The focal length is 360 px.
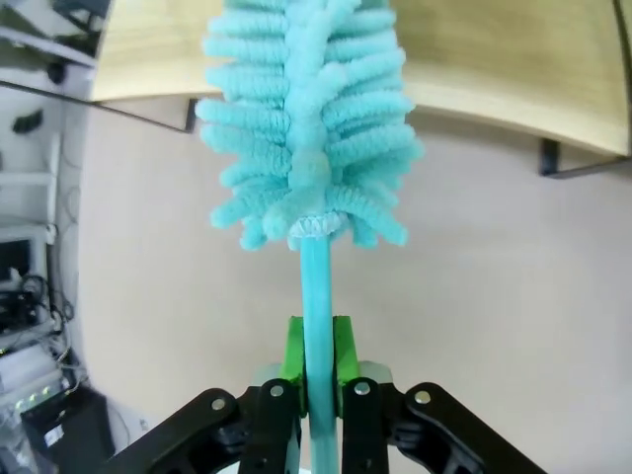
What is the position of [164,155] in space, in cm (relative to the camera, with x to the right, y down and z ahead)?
(-18.6, -10.4, 38.9)

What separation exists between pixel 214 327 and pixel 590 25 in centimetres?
45.7

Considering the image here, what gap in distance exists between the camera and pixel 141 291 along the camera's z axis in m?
0.430

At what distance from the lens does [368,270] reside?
0.361 meters

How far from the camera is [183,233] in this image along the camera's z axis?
0.403 m

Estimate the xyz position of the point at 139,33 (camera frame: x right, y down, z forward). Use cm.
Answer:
(-12.7, -14.7, 19.9)

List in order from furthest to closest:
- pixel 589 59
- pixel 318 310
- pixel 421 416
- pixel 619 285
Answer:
pixel 619 285 → pixel 589 59 → pixel 318 310 → pixel 421 416

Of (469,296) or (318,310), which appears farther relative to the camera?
(469,296)

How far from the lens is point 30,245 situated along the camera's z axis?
1.420m

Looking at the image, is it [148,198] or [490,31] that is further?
[148,198]

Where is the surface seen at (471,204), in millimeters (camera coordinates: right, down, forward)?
(150, -38, 335)

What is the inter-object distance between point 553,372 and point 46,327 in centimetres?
210.6

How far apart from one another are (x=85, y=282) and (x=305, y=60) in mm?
512

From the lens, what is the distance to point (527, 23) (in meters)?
0.147

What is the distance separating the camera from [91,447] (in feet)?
4.799

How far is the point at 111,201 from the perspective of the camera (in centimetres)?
42.1

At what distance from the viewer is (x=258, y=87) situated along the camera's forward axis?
10.3 cm

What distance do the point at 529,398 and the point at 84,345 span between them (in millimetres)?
643

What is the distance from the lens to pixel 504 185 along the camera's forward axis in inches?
12.83

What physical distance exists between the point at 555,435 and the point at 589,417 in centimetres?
5.2

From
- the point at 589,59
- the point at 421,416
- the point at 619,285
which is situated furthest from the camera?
the point at 619,285

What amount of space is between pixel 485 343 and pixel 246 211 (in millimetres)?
334

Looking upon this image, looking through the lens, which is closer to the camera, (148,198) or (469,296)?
(469,296)
